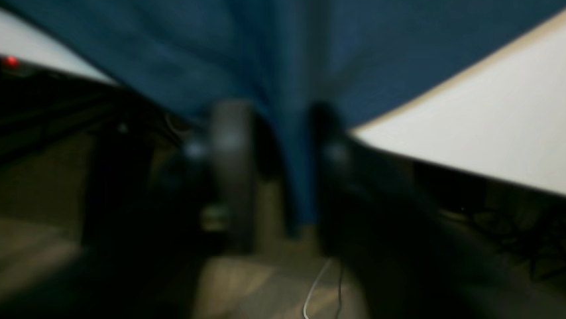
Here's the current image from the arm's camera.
Does the gap between the lens and point column 89, row 30 exceed 20 centimetres? Reply YES or NO.
NO.
Please report the distance between the lens and point column 423, row 10. (Unit: cm) Roughly is fine. Spell it out.
Eleven centimetres.
Depth of point column 38, row 166 from the viewer, in cm? Roughly is fine. Spell it out.
Eighty-four centimetres.
Q: distance between point column 551, row 63 and point column 549, row 266, in cm? Roughly is fine. Spell it out.
Ninety-eight centimetres.
Can you tell how far point column 549, row 266 is from the camera, in cm? Roughly is fine. Spell it out.
Eighty-seven centimetres.
depth from camera for point column 551, row 63
(Unit: cm) Roughly is fine. Spell it out.
Twelve centimetres.
Camera-to-point column 22, row 237 range, in cm? Roughly is fine. Spell it out.
Eighty-nine centimetres.
